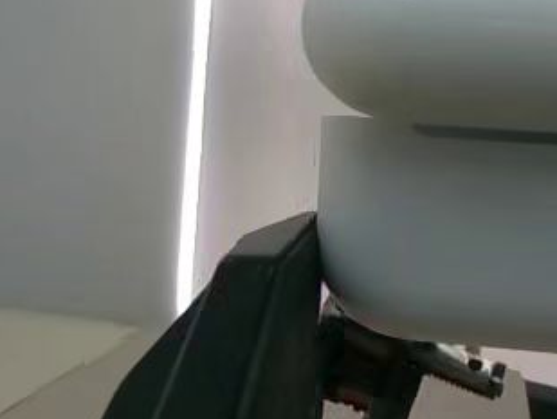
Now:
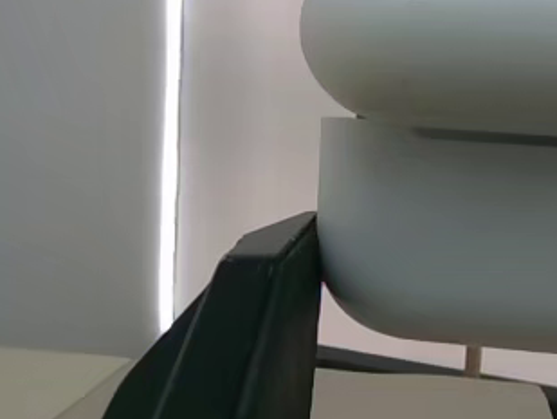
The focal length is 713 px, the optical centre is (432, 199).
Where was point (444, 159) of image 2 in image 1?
moved
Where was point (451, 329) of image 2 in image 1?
on the gripper
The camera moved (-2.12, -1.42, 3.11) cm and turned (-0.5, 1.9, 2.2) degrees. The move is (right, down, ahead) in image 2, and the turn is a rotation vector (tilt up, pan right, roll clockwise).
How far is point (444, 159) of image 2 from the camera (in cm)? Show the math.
Match in image 1: it moved, so can't triangulate
Depth by eye ≈ 8.9 cm
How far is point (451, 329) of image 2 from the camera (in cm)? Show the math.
Match in image 1: it moves with the camera, so can't triangulate
Depth by eye ≈ 9.4 cm
